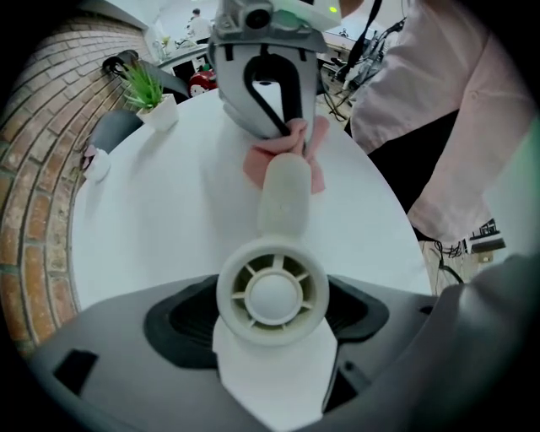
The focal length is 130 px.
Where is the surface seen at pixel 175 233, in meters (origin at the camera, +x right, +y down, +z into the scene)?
(-0.097, 0.020, 0.112)

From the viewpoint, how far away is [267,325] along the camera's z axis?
0.08m

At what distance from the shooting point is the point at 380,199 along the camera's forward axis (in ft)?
0.44

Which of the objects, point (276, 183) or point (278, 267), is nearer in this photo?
point (278, 267)

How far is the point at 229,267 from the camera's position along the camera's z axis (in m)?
0.09

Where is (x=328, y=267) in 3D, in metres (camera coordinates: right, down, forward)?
(0.056, 0.051, 0.110)

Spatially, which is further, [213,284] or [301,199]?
[301,199]

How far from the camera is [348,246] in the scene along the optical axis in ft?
0.38

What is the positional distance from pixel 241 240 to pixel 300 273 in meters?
0.06

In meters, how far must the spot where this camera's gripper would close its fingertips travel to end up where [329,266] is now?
0.05

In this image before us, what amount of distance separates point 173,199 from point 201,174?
4.3cm

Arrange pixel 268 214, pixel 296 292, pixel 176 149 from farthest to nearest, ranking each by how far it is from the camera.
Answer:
pixel 176 149 > pixel 268 214 > pixel 296 292

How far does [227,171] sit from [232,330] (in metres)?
0.15

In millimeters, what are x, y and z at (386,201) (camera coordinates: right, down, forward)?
(152, -17, 133)

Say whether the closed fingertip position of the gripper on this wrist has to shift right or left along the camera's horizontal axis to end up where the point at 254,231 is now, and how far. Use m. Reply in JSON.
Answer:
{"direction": "left", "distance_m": 0.023}

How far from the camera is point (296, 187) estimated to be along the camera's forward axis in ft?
0.35

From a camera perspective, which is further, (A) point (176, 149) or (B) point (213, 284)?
(A) point (176, 149)

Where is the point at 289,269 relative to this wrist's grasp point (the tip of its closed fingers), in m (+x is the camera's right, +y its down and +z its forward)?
(0.007, -0.012, -0.020)

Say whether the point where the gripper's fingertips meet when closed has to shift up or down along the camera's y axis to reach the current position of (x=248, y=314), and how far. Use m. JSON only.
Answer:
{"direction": "down", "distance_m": 0.021}

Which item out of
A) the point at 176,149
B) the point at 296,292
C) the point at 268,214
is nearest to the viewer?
the point at 296,292

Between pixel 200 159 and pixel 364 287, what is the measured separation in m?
0.20

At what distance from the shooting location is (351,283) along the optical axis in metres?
0.07

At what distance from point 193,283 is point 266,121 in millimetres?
140

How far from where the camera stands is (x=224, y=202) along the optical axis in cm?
12.3

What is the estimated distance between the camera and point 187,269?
104 mm

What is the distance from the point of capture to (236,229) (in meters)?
0.12
